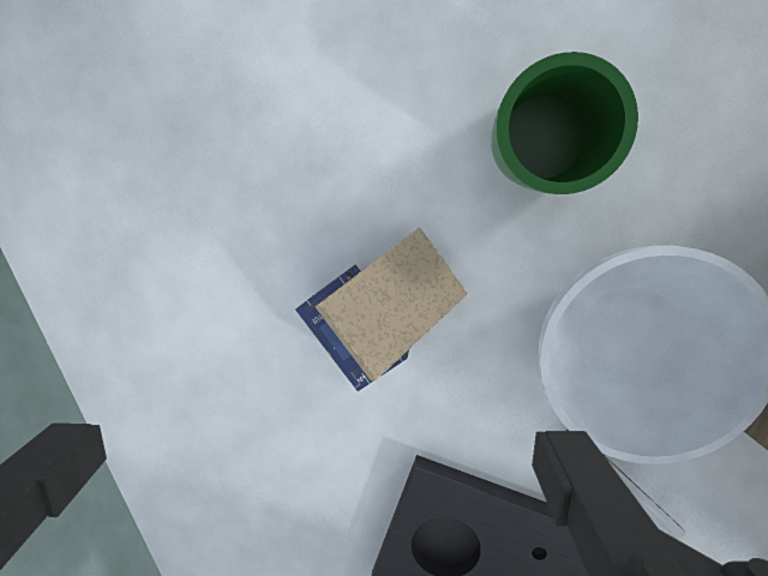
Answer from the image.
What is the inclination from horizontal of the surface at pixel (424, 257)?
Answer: around 41°
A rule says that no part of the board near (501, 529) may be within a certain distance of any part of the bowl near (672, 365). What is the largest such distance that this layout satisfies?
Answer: around 6.0cm
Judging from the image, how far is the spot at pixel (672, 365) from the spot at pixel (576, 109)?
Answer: around 13.9cm
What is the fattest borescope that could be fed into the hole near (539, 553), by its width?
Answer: around 0.8cm
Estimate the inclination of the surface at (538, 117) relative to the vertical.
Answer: around 90°
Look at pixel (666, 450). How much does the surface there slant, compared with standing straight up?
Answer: around 6°
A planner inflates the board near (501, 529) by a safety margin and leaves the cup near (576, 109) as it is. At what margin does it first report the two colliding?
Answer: around 16.1cm
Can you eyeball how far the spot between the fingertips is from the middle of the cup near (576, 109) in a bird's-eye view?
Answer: around 10.9cm
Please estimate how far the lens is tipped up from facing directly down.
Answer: around 13°
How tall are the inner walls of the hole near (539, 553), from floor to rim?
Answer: around 0.5cm
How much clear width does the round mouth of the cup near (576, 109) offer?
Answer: around 4.4cm
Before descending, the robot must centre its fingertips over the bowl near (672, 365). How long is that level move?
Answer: around 12.5cm
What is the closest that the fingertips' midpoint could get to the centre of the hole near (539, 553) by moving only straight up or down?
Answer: around 16.7cm
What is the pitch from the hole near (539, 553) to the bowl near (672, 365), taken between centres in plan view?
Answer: around 13.1cm
